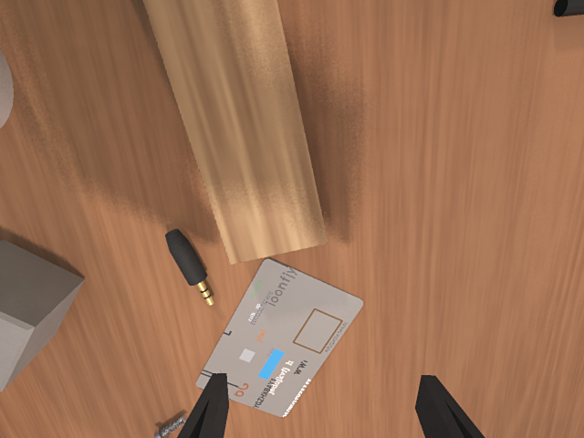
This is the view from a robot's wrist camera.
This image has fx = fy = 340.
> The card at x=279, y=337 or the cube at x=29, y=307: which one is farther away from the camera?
card
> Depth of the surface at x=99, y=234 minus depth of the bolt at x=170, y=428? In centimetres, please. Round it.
-4
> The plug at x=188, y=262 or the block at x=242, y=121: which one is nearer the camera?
block
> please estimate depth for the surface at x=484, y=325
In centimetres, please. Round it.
18
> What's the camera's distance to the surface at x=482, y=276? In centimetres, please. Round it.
17
